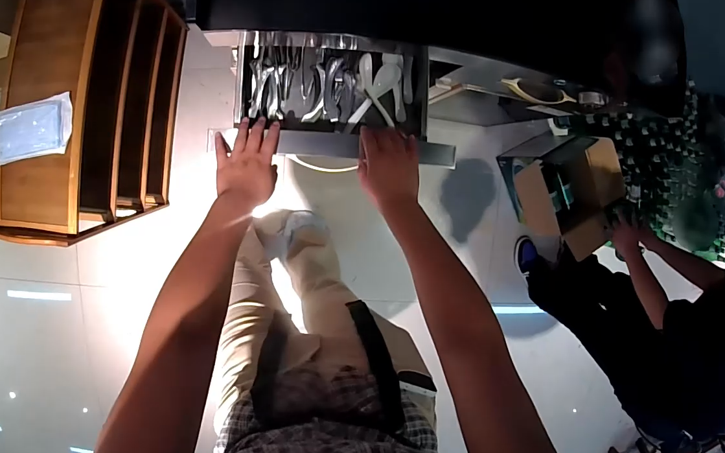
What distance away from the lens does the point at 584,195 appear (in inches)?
50.64

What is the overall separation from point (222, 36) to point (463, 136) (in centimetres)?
109.4

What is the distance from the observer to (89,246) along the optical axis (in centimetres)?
120.0

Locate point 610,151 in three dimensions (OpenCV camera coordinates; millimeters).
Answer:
(834, -264, 1123)

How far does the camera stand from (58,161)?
24.67 inches

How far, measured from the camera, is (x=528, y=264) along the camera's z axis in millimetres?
1520

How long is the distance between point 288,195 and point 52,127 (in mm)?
815

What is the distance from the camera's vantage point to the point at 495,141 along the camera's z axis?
146.9 centimetres

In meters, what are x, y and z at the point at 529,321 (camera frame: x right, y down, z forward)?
(0.710, 0.378, 1.527)

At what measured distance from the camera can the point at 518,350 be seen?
1.718 meters

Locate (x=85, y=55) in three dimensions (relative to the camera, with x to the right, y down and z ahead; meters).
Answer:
(-0.536, -0.365, 0.604)

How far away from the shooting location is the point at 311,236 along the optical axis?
52.11 inches

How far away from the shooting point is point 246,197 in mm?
494

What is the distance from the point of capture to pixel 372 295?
1.327 meters

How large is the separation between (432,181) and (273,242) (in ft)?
2.045

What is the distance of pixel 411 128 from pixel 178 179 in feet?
2.947

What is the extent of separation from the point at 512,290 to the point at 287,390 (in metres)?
1.341
